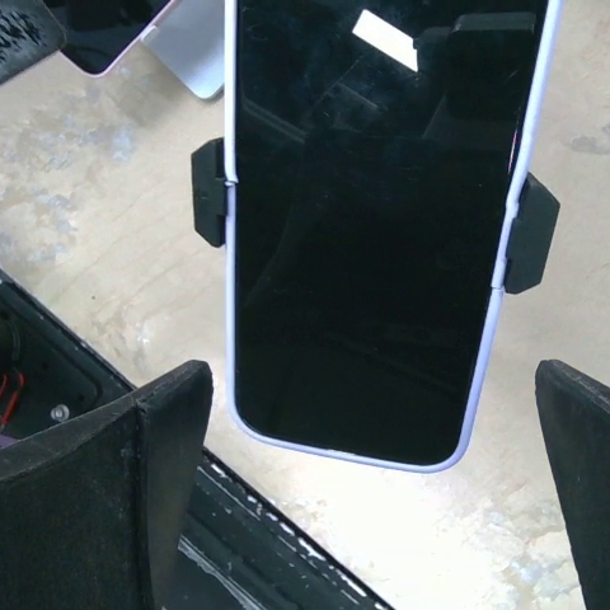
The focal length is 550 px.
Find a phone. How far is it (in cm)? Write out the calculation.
Position in the image: (385, 92)
Edge pixels: (226, 230), (507, 236)
Size in pixels = √((507 − 226)² + (236 − 230)²) = 281 px
True size ≈ 7.3 cm
Depth = focal length × true size / size in pixels = 550 × 7.3 / 281 = 14.3 cm
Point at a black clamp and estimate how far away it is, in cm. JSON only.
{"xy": [538, 206], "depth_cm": 13.1}
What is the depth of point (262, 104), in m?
0.135
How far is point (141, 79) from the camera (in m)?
0.462
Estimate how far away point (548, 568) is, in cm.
41.1
